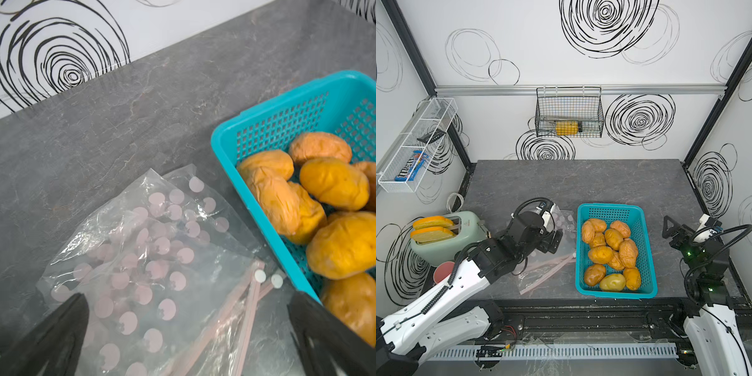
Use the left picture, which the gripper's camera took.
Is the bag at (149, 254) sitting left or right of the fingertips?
Left

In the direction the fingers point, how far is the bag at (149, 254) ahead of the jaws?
7.4 in

